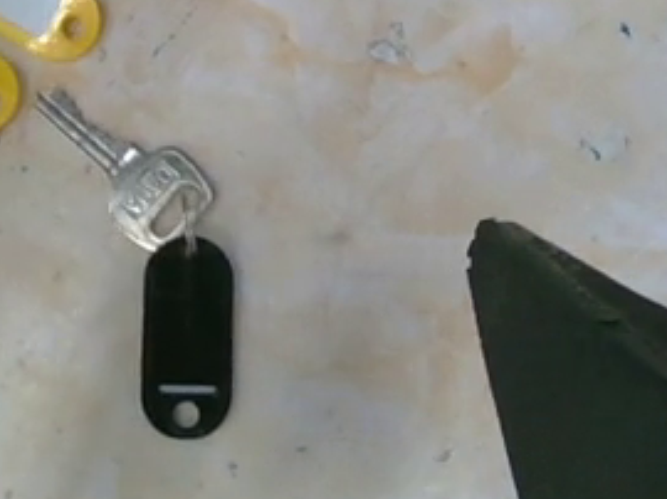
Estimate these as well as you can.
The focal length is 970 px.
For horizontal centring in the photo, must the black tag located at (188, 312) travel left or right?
right
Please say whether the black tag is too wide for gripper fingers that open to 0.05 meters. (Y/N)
N
